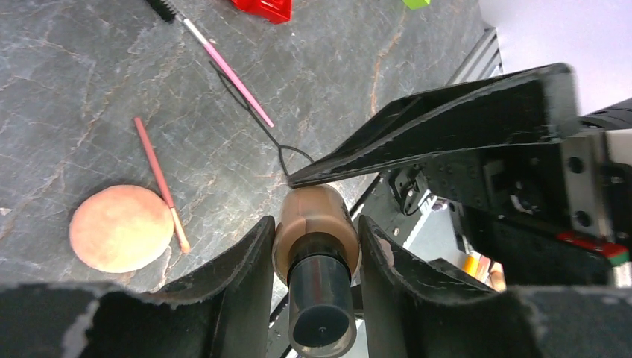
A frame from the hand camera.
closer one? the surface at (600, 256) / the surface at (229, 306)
the surface at (229, 306)
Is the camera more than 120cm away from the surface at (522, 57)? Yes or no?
no
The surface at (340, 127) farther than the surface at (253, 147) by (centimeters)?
7.0cm
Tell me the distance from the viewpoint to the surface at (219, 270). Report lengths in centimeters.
8.3cm
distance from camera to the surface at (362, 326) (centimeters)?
41.3cm
